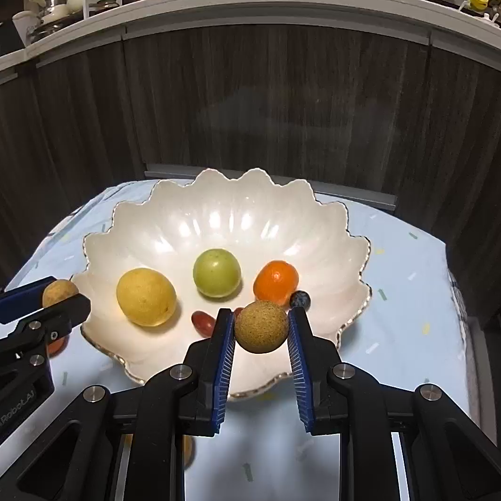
(1) If things can only be pushed leftward in the camera's view, which of the yellow fruit near [147, 299] or the small orange near [275, 282] should be pushed to widen the gap between them?
Solution: The yellow fruit.
(2) Relative to the yellow fruit near [147, 299], is the camera's pointing error a rightward one?
Solution: Yes.
